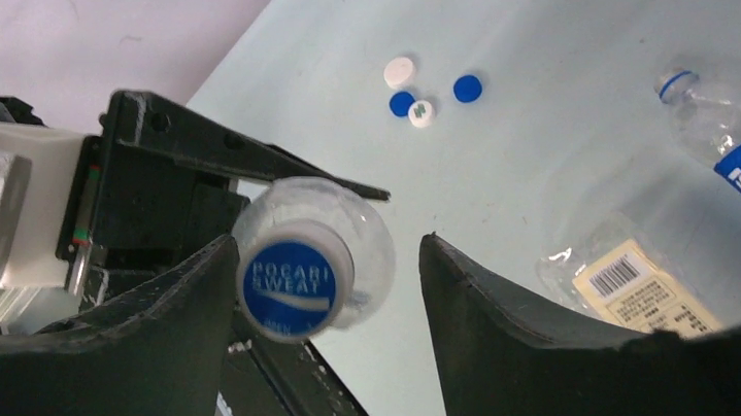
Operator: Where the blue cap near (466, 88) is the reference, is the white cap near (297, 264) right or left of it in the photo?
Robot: Left
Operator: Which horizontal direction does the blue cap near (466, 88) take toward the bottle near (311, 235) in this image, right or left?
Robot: Left
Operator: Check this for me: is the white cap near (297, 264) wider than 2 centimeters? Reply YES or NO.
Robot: YES
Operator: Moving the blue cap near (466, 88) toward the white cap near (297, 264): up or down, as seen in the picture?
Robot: Down
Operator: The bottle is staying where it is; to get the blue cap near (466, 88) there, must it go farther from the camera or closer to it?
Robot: Closer
